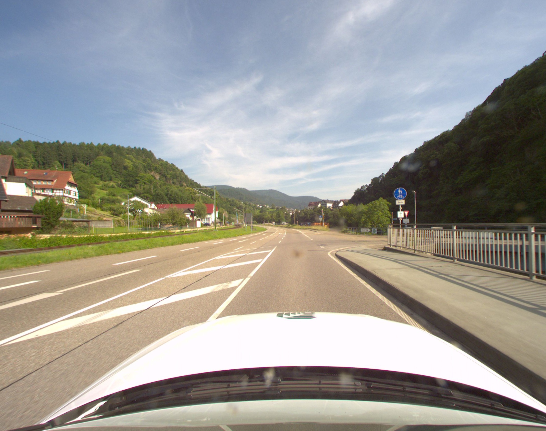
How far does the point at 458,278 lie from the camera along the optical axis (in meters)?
5.00

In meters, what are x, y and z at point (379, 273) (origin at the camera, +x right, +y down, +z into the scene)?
(2.82, 1.50, 5.92)

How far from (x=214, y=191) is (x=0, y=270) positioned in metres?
31.3

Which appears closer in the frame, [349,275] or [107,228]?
[349,275]

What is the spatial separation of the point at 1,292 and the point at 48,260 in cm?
518

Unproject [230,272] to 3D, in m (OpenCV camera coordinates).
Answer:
(-1.35, 1.85, 7.84)

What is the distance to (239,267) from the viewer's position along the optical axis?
8844 millimetres

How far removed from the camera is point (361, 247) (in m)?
14.9

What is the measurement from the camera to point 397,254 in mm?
9347

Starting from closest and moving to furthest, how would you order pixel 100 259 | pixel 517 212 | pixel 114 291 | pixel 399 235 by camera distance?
pixel 114 291, pixel 399 235, pixel 100 259, pixel 517 212

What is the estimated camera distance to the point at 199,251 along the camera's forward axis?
50.9 feet

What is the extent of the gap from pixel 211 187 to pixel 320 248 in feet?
96.3

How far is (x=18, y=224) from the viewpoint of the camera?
2481 centimetres

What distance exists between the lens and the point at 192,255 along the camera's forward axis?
13071mm

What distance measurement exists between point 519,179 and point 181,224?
102 m

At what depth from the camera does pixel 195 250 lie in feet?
53.5

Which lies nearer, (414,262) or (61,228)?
(414,262)

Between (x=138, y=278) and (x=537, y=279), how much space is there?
994cm

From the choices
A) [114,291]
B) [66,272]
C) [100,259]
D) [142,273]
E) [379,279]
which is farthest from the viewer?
[100,259]

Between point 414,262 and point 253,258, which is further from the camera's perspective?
point 253,258

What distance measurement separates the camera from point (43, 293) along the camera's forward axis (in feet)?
19.7

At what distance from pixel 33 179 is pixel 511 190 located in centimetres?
14514

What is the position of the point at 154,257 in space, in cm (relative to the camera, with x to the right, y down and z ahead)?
(-611, 215, 1291)
